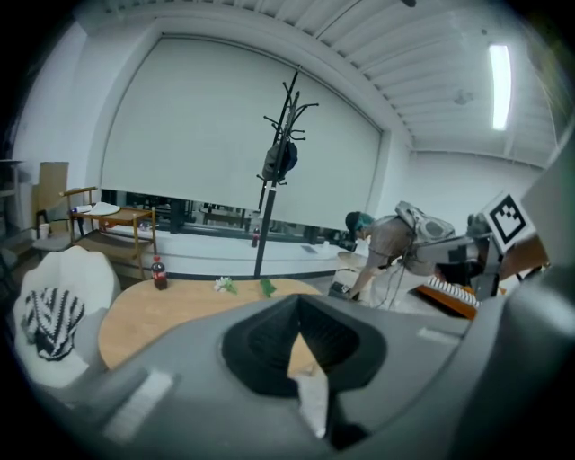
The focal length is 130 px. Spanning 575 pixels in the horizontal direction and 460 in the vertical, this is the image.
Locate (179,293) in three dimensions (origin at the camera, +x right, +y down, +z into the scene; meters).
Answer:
(-0.489, 0.291, 0.443)

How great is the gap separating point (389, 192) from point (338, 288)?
188.5 centimetres

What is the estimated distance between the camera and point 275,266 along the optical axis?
1.382 m

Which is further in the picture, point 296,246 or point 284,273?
point 296,246

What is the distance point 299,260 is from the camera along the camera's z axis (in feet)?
4.935

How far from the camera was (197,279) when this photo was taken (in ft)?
3.453

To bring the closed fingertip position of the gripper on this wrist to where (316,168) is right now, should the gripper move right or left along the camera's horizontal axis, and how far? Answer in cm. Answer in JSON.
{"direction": "right", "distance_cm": 26.1}

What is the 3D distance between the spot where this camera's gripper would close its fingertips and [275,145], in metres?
0.965

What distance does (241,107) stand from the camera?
0.975 m

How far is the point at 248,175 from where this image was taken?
1.205 meters

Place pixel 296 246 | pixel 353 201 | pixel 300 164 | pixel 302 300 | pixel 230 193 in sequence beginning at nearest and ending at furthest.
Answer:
pixel 302 300, pixel 230 193, pixel 300 164, pixel 296 246, pixel 353 201

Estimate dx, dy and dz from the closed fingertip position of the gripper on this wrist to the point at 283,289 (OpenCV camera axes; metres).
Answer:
(-0.062, 0.294, 0.578)

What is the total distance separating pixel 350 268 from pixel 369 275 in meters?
0.363

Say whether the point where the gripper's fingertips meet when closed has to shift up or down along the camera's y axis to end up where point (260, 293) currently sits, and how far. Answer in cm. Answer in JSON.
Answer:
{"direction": "down", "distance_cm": 28.2}

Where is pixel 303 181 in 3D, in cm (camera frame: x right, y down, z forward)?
(10.8, -48.8, 146.9)

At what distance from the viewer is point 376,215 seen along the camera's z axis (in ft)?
6.385

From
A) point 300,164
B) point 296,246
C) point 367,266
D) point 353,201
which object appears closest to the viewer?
point 367,266

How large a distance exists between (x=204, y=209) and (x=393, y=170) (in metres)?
2.848

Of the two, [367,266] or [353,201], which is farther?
[353,201]

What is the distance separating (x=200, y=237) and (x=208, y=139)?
92.2 cm

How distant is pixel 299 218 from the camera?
1577 millimetres

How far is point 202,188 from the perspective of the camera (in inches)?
41.38

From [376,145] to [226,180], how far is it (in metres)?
2.315

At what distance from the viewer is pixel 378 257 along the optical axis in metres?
0.832

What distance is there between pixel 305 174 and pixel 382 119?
1636mm

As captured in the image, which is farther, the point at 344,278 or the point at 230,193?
the point at 344,278

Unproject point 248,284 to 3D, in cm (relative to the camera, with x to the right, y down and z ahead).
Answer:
(-23.7, 31.0, 65.9)
